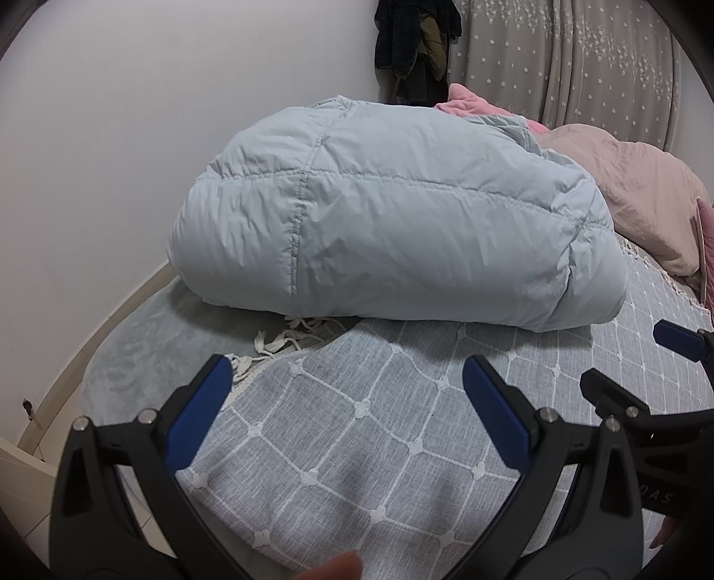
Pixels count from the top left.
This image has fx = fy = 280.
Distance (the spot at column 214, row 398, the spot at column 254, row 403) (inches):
5.8
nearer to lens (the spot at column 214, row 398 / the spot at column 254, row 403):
spot at column 214, row 398
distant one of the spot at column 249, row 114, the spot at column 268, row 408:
spot at column 249, row 114
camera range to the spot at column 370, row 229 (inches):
8.1
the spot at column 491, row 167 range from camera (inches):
7.9
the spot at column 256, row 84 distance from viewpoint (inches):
35.9
